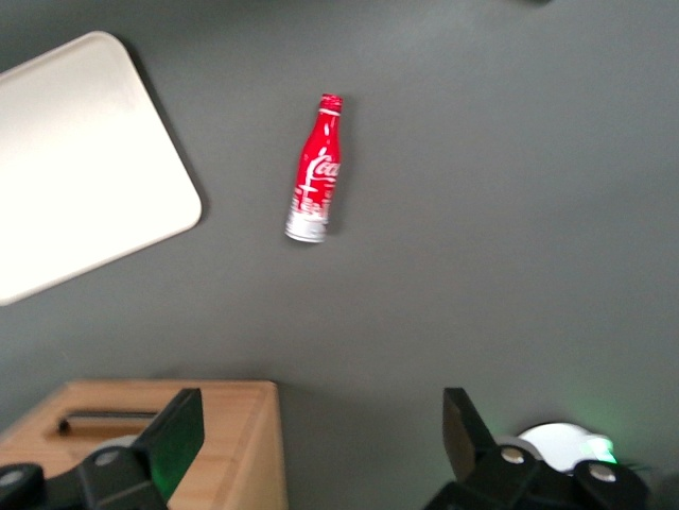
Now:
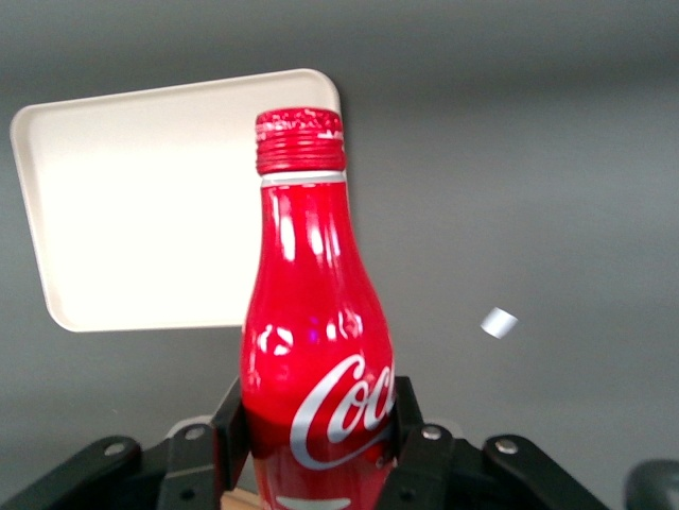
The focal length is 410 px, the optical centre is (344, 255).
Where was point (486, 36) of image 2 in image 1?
out of view
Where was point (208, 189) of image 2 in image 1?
[61, 155]
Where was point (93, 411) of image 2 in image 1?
[49, 359]
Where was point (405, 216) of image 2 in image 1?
[213, 126]
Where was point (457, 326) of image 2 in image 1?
[283, 197]
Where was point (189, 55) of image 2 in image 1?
out of view
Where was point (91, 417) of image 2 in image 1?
[50, 364]
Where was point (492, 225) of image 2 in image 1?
[277, 112]
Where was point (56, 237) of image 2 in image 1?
out of view
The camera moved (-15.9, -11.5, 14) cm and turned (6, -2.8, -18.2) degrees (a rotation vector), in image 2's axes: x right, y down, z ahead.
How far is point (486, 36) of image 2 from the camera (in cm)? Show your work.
Match in image 1: out of view, so can't triangulate
Depth by eye ≈ 39.4 cm
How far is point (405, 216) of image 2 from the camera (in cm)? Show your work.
Match in image 1: (213, 126)
Lens distortion: small
Corrected for the turn = (213, 126) rotated by (-6, 2.8, 18.2) degrees = (276, 143)
Shift in x = 276 - 405 = -129 px
Pixels from centre = 276 - 344 = -68 px
Depth = (focal length * move right - pixels from centre * move ahead) / shift = (410 * (-15.9) - (-68) * 14) / (-129) = (-6519 - (-952)) / (-129) = -5567 / (-129) = 43.2 cm
